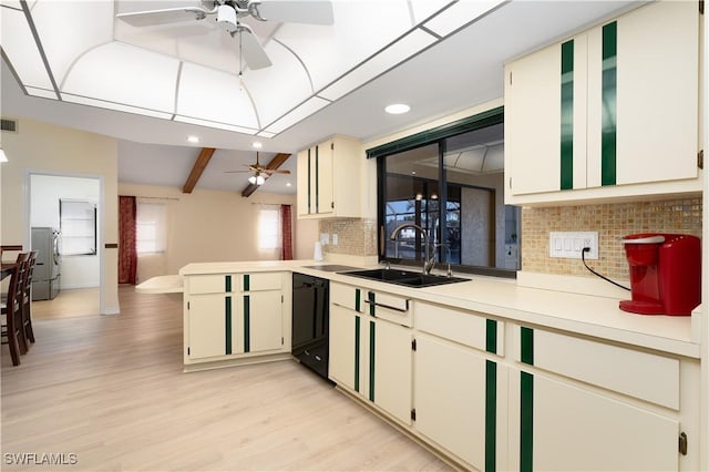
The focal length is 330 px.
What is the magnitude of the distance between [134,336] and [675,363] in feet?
15.0

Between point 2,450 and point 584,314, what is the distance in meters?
2.99

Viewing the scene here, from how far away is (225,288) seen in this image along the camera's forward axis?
2920 mm

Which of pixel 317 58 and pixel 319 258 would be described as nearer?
pixel 317 58

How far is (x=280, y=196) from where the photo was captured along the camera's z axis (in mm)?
9492

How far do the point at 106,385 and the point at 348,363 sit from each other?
1.94 m

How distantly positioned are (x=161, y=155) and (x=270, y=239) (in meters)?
3.71

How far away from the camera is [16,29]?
1.84m

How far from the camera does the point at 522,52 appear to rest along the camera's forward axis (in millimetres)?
1662

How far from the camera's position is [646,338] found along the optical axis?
104 centimetres

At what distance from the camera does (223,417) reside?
2.18m

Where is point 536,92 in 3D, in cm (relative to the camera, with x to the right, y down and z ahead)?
(89, -70, 163)

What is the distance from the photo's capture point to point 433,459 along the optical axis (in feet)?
5.84

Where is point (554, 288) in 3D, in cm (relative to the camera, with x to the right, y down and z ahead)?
(109, 29, 182)

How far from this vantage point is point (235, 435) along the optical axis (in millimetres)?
1974

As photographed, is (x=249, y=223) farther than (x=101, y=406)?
Yes

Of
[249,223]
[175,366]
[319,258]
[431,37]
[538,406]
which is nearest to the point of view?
[538,406]

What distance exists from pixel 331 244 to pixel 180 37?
89.0 inches

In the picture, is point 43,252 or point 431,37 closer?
point 431,37

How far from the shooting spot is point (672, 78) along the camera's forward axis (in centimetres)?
123

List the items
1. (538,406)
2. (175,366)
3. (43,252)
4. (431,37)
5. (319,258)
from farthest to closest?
(43,252), (319,258), (175,366), (431,37), (538,406)

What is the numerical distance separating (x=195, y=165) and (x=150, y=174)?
1.26 meters

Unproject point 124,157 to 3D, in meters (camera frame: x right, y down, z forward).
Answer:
(-4.29, -1.46, 6.24)
